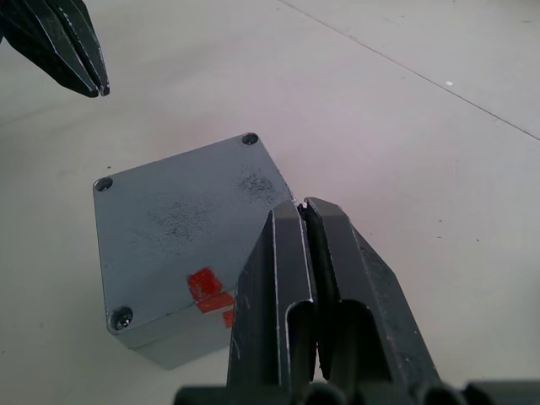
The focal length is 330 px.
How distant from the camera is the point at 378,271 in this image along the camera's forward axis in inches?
2.62

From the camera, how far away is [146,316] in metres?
0.105

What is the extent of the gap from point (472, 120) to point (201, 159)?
209mm

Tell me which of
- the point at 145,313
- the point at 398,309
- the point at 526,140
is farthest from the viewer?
the point at 526,140

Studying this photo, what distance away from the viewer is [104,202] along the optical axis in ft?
0.434

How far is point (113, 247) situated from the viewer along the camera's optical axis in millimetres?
120

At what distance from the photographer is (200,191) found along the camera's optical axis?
13.5 cm

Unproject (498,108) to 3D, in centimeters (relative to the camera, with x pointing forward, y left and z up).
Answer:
(24.9, -17.6, 6.9)

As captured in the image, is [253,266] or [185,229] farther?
[185,229]

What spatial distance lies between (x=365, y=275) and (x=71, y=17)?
139 millimetres

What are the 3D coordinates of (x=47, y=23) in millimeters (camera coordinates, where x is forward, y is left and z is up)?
(118, 79, 63)

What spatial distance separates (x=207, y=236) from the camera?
122mm

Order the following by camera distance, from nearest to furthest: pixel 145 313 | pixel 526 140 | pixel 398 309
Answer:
pixel 398 309
pixel 145 313
pixel 526 140

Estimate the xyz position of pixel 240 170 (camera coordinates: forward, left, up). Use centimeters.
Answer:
(14.1, 1.2, 1.2)

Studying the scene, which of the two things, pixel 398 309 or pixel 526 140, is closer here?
pixel 398 309

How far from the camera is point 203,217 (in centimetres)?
12.7

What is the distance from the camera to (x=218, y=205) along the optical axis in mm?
130

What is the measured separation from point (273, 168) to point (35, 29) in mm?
102

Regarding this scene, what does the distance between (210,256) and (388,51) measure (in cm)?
27.9

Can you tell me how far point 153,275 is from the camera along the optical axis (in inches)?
4.47

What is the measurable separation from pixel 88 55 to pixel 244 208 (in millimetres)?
82

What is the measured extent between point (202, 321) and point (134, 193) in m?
0.058

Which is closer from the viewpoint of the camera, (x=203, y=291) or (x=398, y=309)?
(x=398, y=309)
